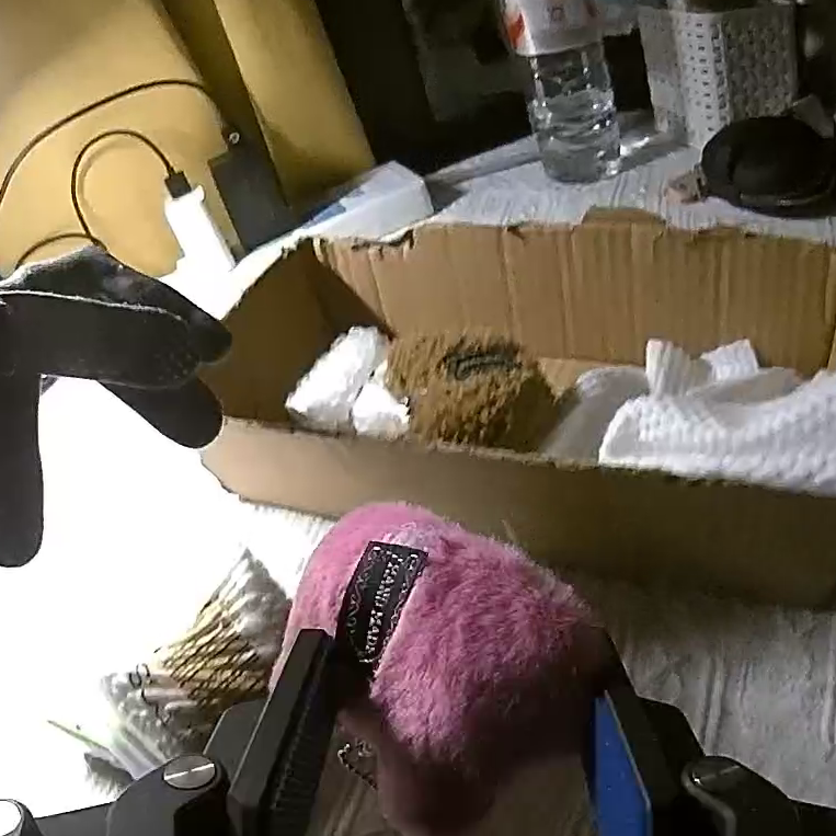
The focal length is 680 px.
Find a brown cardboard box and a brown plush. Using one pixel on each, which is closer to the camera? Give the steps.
Brown cardboard box: pixel (570, 276), depth ≈ 28.4 cm
Brown plush: pixel (477, 391), depth ≈ 22.3 cm
Compare the depths: 22.3 < 28.4
Closer to the camera: brown plush
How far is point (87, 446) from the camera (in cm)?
37.0
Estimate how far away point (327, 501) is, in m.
0.263
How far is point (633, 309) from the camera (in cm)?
28.0
